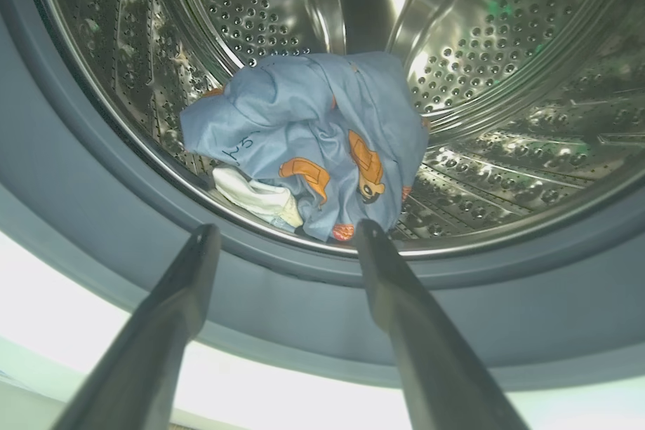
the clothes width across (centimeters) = 10.7
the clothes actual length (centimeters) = 15.8
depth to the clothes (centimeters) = 20.1
